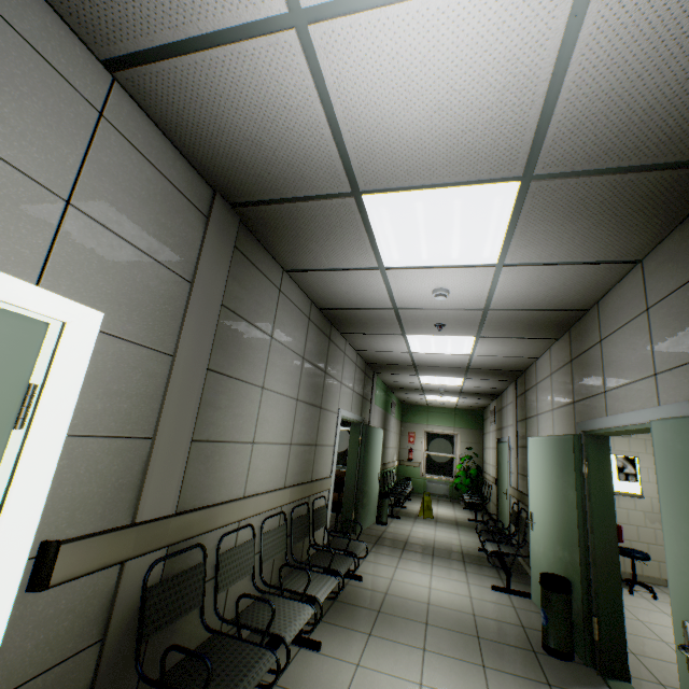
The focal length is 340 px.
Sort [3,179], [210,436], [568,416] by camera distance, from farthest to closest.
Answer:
[568,416] > [210,436] > [3,179]

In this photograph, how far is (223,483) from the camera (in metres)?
2.64

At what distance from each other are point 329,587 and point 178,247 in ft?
10.1

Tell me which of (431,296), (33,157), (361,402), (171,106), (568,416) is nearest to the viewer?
(33,157)

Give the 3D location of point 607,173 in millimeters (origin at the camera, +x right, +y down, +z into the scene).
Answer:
(1444, -936, 1890)

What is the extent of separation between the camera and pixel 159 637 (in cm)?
208

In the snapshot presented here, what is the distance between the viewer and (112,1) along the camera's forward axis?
1352mm

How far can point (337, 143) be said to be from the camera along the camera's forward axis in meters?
1.90

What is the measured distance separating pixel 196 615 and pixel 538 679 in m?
2.84

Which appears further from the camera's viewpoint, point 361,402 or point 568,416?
point 361,402

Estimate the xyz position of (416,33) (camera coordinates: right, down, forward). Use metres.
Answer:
(0.28, -1.21, 1.34)

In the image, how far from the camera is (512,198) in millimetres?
2135

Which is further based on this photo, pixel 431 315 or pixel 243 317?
pixel 431 315

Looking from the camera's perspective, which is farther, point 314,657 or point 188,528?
point 314,657

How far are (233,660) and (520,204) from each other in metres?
3.22

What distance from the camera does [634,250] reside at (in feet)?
8.19

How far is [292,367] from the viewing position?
3.75 meters

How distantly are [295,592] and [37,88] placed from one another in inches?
139

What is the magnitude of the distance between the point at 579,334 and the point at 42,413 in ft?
14.9

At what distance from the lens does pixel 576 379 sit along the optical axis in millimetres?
3848

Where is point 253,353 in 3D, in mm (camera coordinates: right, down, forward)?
(-788, 79, 2982)

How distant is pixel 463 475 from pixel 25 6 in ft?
41.5

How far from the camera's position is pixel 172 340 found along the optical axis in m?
2.10
